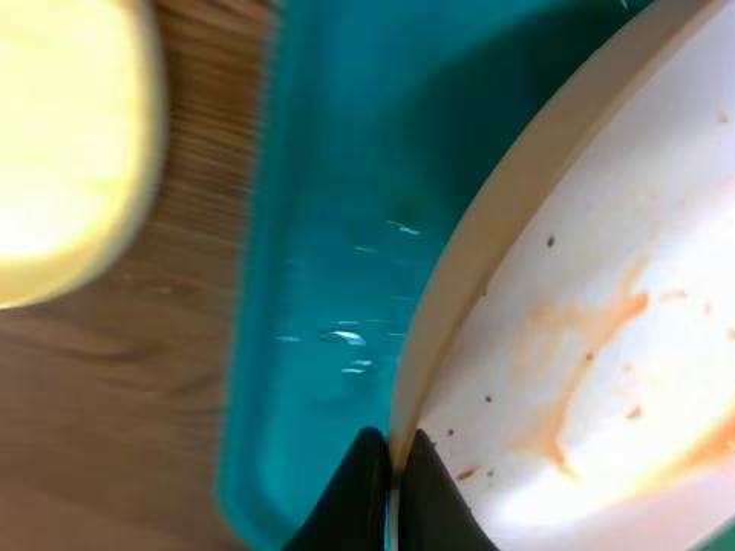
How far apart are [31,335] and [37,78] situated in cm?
12.0

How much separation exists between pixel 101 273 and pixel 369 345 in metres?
0.118

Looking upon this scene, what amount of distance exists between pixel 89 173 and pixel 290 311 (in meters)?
0.091

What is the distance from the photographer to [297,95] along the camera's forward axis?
166 mm

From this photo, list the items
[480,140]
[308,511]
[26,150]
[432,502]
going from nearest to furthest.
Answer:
[432,502]
[480,140]
[26,150]
[308,511]

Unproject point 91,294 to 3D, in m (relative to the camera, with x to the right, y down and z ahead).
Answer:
(-0.120, 0.008, 0.222)

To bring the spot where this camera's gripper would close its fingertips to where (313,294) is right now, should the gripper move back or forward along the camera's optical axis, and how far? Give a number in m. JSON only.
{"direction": "forward", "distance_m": 0.103}

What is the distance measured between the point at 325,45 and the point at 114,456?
0.748ft

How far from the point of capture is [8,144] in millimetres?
193

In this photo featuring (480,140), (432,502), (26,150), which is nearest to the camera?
(432,502)

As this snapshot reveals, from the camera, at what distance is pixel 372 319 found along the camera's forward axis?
19.7cm

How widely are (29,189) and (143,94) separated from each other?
2.63 inches

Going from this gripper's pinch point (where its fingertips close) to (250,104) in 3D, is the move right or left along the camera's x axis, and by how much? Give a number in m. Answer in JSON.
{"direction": "left", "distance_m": 0.045}

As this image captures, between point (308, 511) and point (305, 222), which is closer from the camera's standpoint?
point (305, 222)

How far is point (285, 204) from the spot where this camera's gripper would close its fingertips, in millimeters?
112

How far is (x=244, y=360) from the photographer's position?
0.217 meters

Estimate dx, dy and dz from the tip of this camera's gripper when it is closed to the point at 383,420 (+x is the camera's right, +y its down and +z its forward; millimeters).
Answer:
(3, 29, 121)

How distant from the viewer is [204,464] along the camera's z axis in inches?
9.89

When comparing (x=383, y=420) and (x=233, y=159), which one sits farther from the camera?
(x=383, y=420)

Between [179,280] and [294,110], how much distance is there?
8.9 centimetres

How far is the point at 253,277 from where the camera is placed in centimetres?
19.9

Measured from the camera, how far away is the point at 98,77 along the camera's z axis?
0.175m

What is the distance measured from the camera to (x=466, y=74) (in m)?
0.156

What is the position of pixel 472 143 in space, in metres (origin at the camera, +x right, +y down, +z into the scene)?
(0.035, -0.044, 0.164)

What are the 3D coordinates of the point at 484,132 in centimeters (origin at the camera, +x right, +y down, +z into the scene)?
(3.9, -4.7, 16.2)

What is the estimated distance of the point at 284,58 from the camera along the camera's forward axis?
16.5 cm
